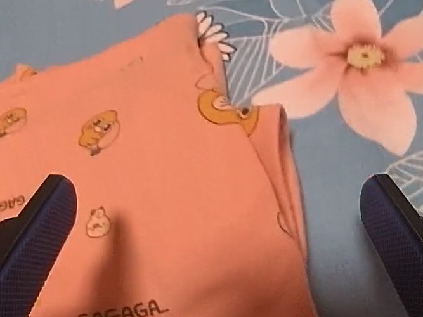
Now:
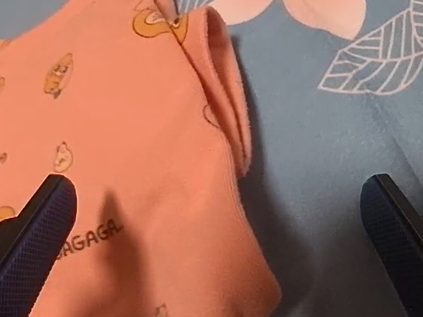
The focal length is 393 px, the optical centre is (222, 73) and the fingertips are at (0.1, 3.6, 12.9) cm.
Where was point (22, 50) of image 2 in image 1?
[51, 86]
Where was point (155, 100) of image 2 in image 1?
[219, 194]
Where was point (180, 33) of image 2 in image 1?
[248, 126]
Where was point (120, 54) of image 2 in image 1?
[179, 132]
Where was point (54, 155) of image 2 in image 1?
[87, 217]
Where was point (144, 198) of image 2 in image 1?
[196, 290]
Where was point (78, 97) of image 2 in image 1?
[122, 163]
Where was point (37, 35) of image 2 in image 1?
[69, 75]
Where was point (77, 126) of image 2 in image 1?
[117, 195]
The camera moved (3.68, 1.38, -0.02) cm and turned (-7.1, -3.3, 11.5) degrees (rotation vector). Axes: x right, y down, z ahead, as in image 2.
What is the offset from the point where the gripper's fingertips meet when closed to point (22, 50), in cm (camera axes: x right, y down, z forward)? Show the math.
Same point in image 1: (51, 86)
Lens distortion: too large to triangulate
Estimated depth: about 22.4 cm
Right of the camera: about -12.6 cm
Down from the camera: about -1.5 cm
Offset = (right, down, depth) - fingertips = (-12.6, -1.5, 22.4) - (0.1, 3.6, 12.9) = (-12.7, -5.1, 9.5) cm
Between the fingers? no
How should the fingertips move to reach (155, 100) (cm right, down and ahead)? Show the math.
Same point in image 1: (219, 194)
Lens distortion: small
Without the rotation = (219, 194) rotated by (7.1, 3.3, -11.5) degrees = (260, 139)
Disparity in x = 260 - 155 = 105 px
Pixels from centre = 260 - 222 = 38 px
Depth = (focal length * move right - pixels from centre * move ahead) / disparity = (393 * 3.68 - 38 * (-0.02)) / 105 = (1446.24 - (-0.76)) / 105 = 1447 / 105 = 13.8 cm
Right of the camera = (x - centre x) * depth / focal length = (155 - 222) * 13.8 / 393 = -2.4 cm
Down from the camera = (y - centre y) * depth / focal length = (100 - 73) * 13.8 / 393 = 0.9 cm
Offset = (right, down, depth) - fingertips = (-2.4, 0.9, 13.8) - (0.1, 3.6, 12.9) = (-2.5, -2.7, 0.9) cm
Between the fingers? no
